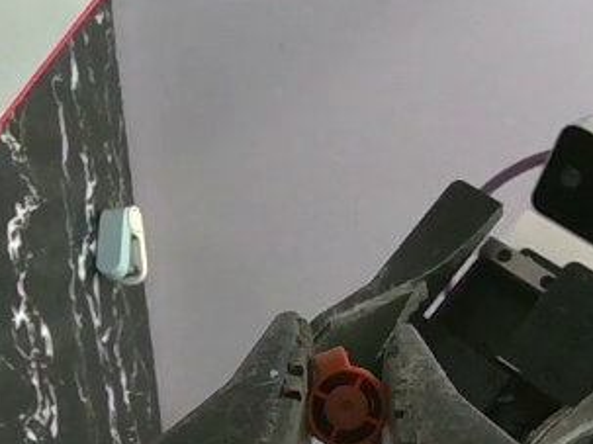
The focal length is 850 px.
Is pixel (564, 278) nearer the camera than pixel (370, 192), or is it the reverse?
pixel (564, 278)

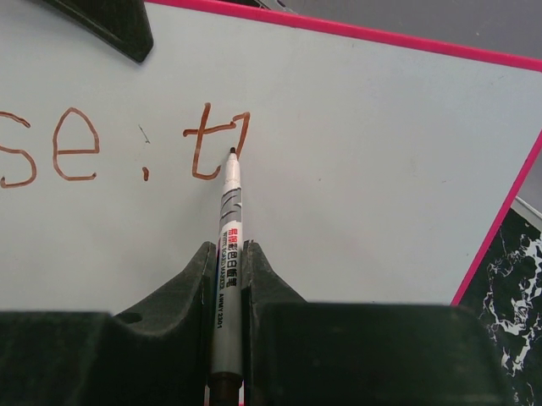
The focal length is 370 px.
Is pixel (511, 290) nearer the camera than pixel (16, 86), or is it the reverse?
pixel (16, 86)

